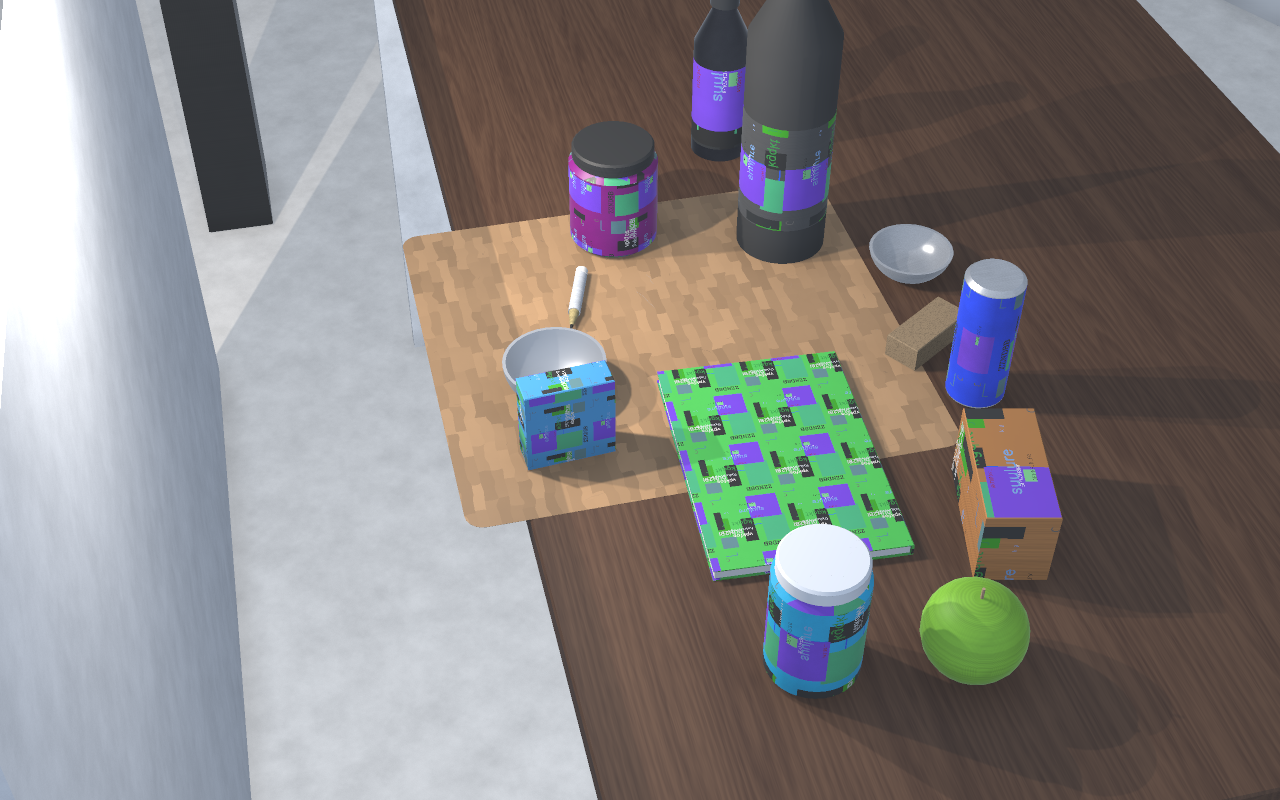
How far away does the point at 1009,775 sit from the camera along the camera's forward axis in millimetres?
1174

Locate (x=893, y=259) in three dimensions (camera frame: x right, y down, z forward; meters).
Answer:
(0.251, -0.139, 1.613)

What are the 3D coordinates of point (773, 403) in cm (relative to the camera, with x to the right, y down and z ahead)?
(11.8, 0.3, 144.6)

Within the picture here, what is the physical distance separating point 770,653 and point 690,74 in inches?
34.17

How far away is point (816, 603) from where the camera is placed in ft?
3.765

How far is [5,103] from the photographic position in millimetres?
1181

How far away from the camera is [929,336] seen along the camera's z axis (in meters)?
1.494

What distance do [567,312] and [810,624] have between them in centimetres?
50.3

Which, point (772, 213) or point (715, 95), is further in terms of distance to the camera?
point (715, 95)

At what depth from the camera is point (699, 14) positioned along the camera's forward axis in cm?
197.5

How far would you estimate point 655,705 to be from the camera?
1218 millimetres

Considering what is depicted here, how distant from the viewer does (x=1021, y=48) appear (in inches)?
75.58

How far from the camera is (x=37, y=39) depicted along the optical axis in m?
1.300

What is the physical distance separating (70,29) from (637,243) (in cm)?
56.6

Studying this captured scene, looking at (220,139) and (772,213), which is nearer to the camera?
(772,213)

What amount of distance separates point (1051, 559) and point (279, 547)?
4.538ft

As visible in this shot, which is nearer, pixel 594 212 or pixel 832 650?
pixel 832 650
